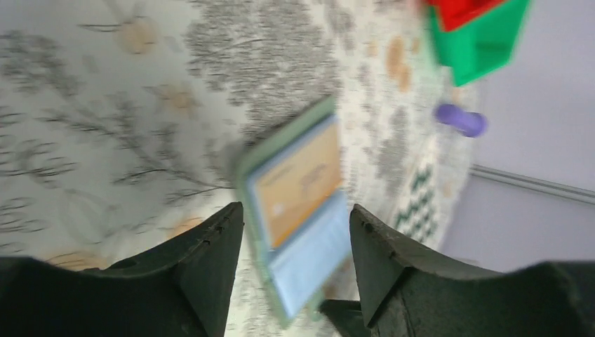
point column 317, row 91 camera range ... 0.209 metres.
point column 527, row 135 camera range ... 0.743 metres.
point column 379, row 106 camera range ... 0.295 metres.
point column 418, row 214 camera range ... 0.538 metres.
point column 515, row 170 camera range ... 0.871 metres.
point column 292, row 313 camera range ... 0.254 metres.
